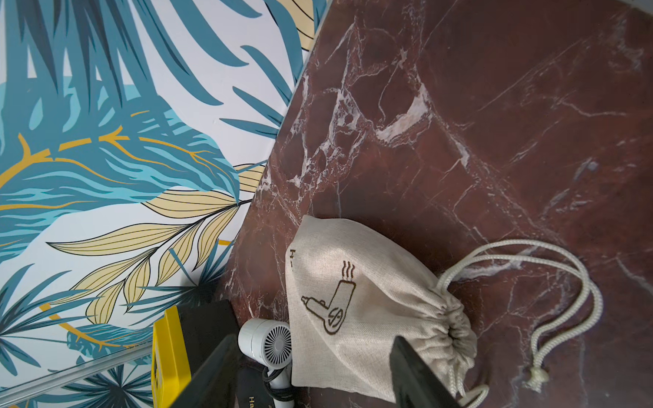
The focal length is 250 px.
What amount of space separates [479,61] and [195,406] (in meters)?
0.27

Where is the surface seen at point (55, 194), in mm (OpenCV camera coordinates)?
(-422, -13, 362)

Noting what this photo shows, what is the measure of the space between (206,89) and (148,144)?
0.414ft

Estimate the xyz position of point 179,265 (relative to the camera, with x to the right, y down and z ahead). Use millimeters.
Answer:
(-384, 148, 625)

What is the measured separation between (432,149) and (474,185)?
4.9cm

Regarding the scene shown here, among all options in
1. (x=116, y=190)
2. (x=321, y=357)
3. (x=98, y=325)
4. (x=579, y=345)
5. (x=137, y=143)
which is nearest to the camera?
(x=579, y=345)

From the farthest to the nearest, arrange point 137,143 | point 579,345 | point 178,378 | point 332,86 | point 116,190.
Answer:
point 178,378
point 116,190
point 137,143
point 332,86
point 579,345

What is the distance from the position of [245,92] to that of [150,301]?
63.1cm

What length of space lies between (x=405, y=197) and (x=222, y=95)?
0.31 m

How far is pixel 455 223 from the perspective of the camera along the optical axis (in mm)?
233

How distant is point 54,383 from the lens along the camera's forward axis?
678 millimetres

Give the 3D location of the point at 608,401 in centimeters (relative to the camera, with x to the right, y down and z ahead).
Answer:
(18.0, 11.8, 17.0)

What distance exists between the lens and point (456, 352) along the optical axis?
7.32 inches

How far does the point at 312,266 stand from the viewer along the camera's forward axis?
0.905 feet

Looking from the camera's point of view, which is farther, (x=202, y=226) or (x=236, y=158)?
(x=202, y=226)

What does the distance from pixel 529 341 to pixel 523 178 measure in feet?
0.38

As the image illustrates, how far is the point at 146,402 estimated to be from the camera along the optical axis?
762mm

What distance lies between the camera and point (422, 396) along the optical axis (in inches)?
2.75

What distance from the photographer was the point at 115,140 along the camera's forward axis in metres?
0.35

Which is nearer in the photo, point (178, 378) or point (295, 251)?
point (295, 251)

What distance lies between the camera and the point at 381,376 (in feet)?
0.67

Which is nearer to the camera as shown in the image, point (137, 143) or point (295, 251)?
point (295, 251)

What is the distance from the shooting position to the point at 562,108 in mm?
179
